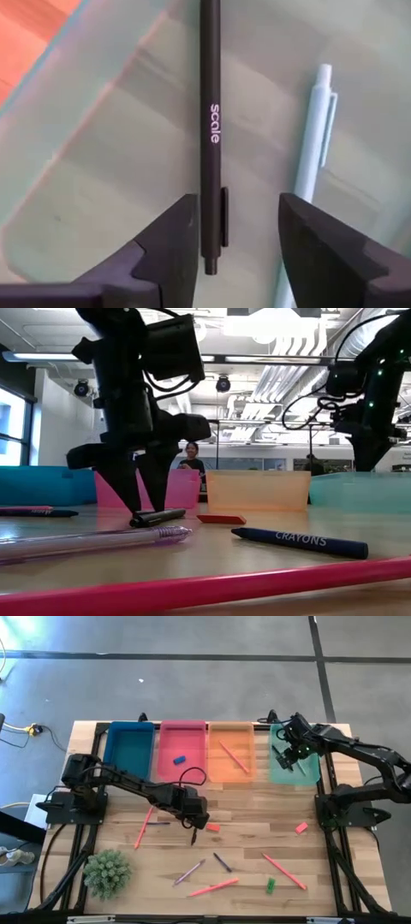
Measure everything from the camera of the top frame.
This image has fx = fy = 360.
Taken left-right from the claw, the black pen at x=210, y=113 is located 10 mm to the left.
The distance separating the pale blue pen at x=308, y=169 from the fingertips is 82 mm.
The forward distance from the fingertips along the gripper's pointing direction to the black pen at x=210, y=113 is 73 mm.
